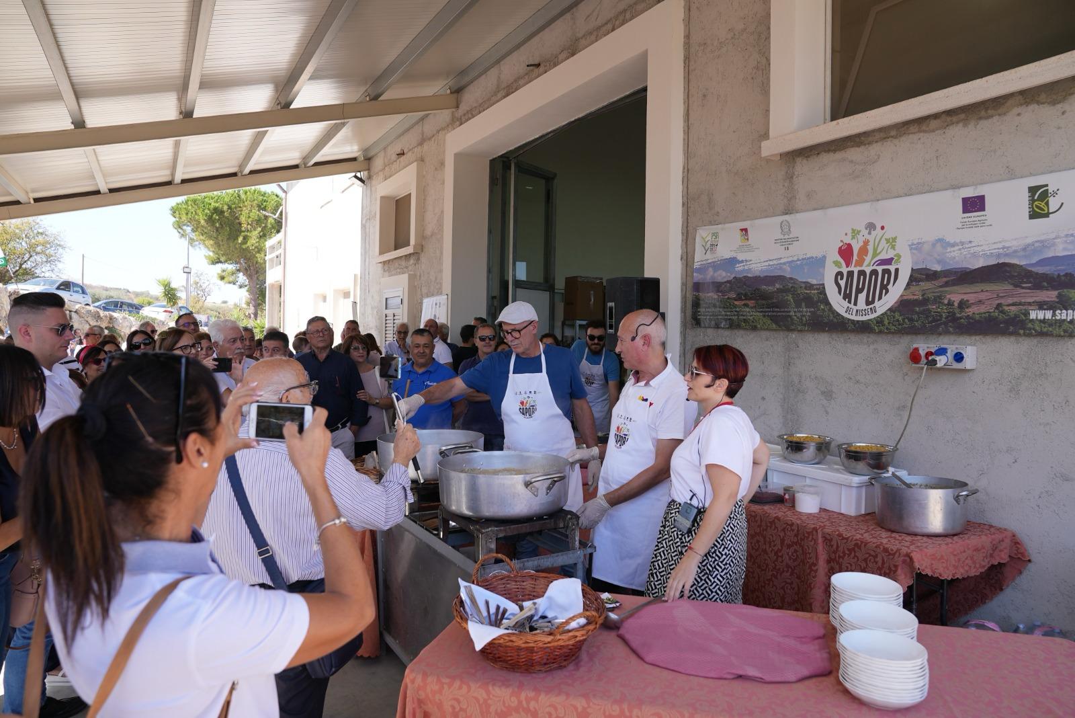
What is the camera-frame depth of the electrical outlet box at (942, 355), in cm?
329.1
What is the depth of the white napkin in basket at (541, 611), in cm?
164.8
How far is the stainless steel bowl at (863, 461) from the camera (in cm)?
327.1
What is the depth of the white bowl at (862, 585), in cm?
174.4
